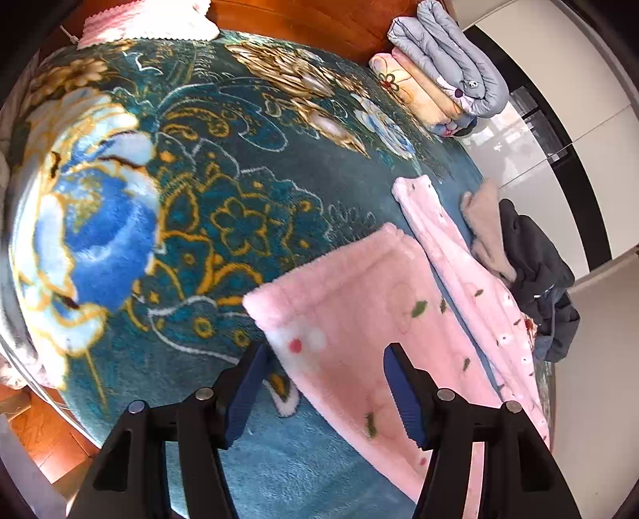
point (x=255, y=286) camera distance = 5.2 inches.
additional distance point (x=449, y=118) beyond point (x=428, y=323) = 19.0 inches.
camera range to point (x=169, y=413) = 2.5 inches.
